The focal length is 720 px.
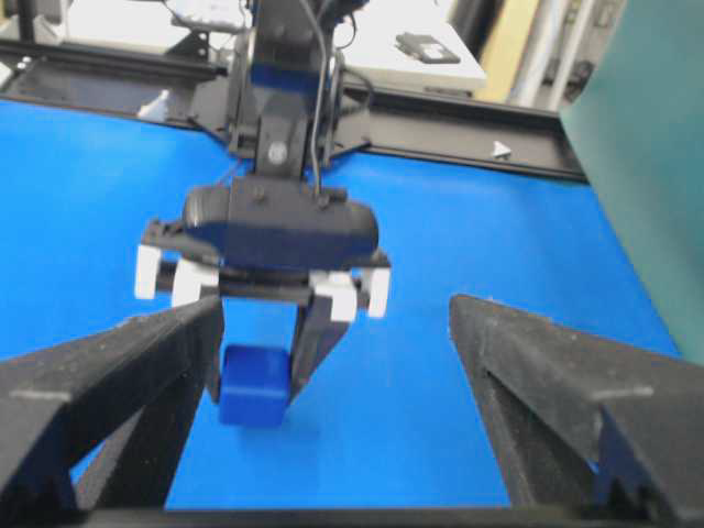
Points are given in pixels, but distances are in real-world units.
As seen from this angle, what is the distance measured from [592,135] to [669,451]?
2.653ft

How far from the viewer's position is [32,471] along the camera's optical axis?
7.9 cm

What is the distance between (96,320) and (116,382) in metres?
0.43

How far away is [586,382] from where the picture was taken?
94mm

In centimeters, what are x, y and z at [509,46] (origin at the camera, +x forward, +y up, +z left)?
(202.1, 64.0, -45.7)

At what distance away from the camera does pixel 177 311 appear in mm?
135

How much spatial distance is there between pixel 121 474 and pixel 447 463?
38.0cm

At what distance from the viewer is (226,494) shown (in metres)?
0.42

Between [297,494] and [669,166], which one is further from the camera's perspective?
[669,166]

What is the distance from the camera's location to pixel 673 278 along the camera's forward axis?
62.7 cm

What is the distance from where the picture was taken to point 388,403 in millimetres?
505

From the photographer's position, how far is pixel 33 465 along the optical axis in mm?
79

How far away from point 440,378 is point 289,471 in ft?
0.48

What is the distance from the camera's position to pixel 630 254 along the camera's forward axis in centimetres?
69.7

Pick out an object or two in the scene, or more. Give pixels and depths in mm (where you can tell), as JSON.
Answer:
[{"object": "block", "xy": [254, 385]}, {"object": "black rail", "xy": [440, 110], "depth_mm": 885}]

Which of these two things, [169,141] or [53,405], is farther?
[169,141]

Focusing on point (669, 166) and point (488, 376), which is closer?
point (488, 376)

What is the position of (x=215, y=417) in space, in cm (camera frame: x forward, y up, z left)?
(46.2, -9.3, 8.6)
